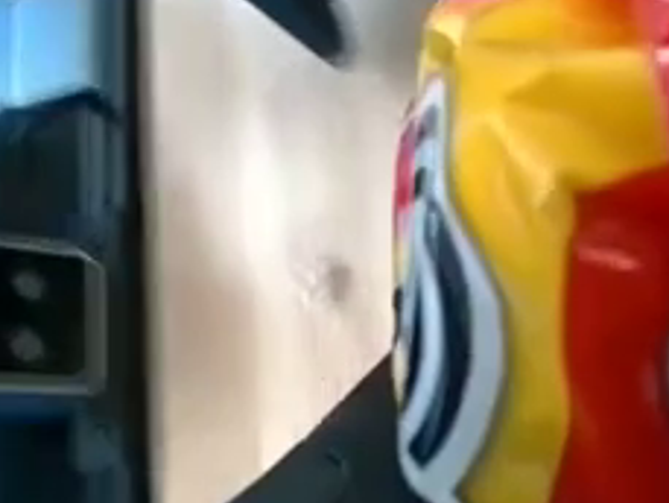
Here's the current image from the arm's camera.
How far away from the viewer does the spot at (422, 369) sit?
6.2 cm.
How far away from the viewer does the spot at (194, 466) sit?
28.1 cm.
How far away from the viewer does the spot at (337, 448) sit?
7.3 cm.
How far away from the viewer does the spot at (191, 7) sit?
31.9 cm.
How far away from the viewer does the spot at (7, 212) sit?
30.0 cm.
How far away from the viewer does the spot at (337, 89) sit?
26.0 cm.
